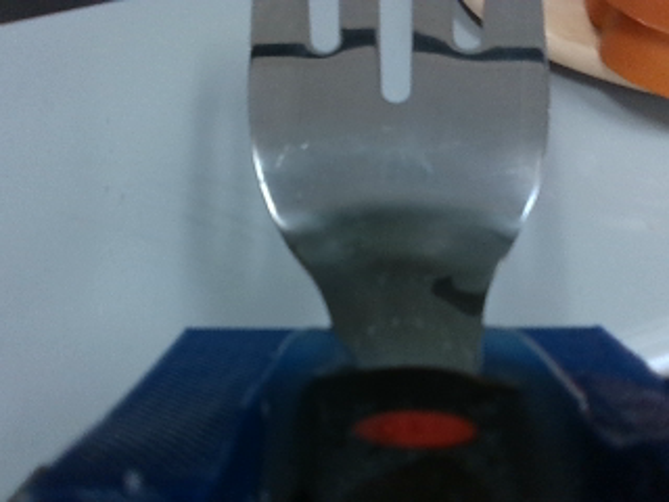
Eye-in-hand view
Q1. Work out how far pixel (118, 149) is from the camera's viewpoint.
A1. 20.7 cm

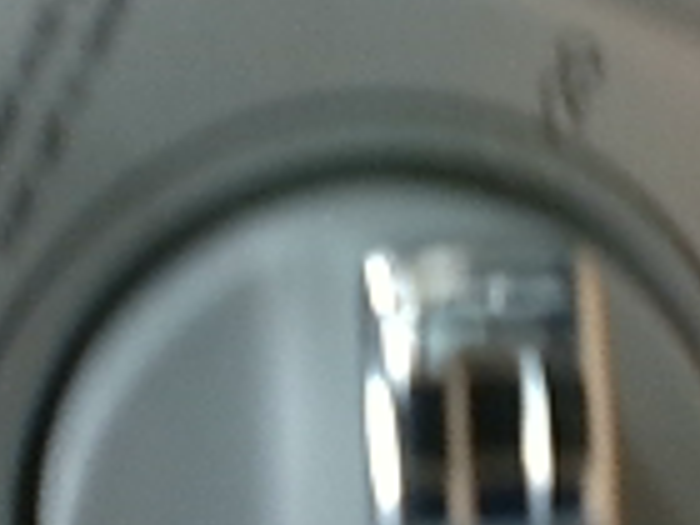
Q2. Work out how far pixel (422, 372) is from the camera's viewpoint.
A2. 6.8 cm

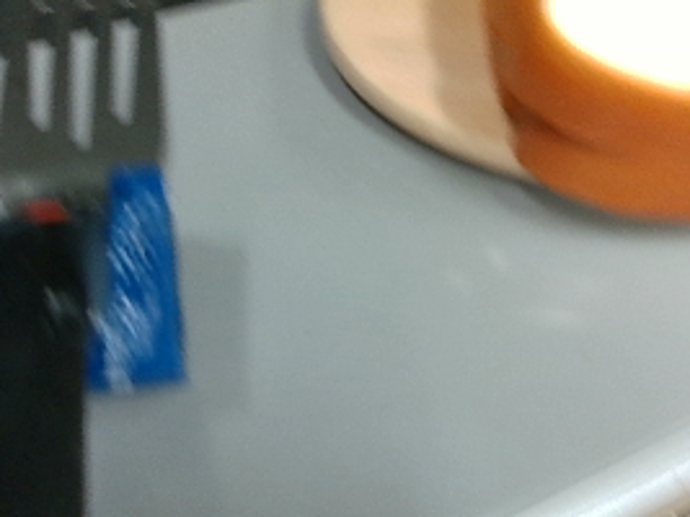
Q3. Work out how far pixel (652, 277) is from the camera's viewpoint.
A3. 20.3 cm

